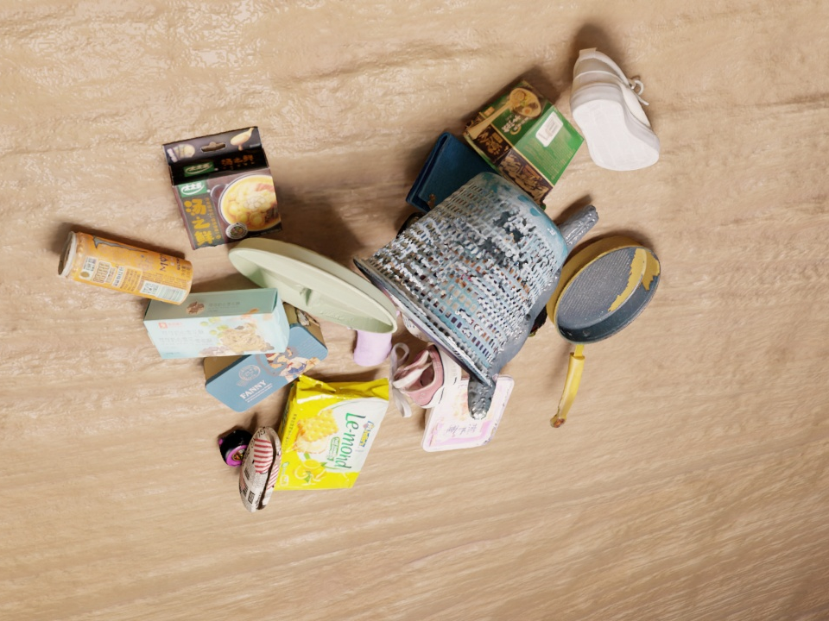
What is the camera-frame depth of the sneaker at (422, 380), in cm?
119.1
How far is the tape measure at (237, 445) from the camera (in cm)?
125.7
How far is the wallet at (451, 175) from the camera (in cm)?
105.0
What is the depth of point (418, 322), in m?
1.15
